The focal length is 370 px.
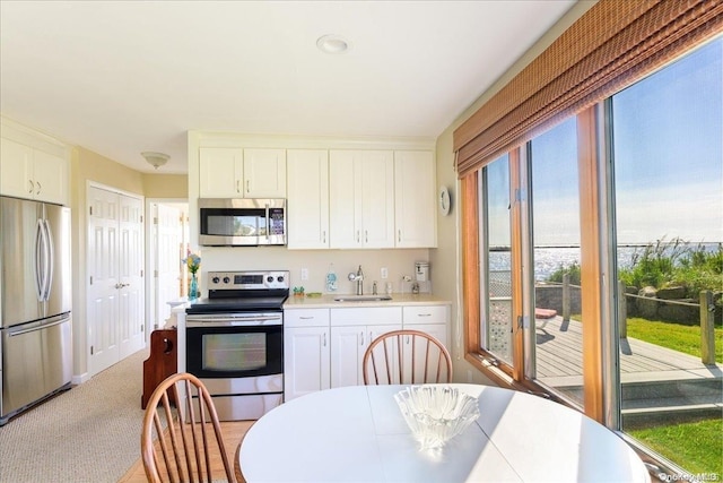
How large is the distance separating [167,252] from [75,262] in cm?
185

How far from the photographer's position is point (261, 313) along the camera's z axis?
290cm

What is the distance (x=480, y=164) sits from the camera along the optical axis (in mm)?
2449

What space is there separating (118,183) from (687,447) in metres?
5.33

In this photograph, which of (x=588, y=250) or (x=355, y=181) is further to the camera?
(x=355, y=181)

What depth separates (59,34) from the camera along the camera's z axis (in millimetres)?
1768

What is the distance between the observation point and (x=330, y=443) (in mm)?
1190

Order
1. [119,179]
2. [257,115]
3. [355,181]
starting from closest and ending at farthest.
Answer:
[257,115] → [355,181] → [119,179]

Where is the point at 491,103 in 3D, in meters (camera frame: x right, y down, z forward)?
(0.78, -0.83, 2.21)

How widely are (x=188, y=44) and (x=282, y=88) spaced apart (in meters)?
0.63

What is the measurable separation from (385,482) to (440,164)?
2.83 meters

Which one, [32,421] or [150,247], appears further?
[150,247]

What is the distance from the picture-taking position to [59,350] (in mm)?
3408

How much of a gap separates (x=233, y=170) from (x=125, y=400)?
2.30 meters

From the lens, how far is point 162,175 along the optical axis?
5059mm

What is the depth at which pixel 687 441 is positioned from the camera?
4.00 feet

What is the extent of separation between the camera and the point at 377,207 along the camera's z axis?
343cm

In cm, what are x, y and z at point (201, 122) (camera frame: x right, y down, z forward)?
(-131, -97, 301)

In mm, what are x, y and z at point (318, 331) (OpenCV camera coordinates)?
(-355, 737, 3008)

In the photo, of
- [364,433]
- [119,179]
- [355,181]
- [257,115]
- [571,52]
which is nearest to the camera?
[364,433]

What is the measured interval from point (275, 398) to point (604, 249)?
98.9 inches

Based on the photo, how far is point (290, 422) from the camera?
133cm

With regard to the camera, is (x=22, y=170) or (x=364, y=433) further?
(x=22, y=170)
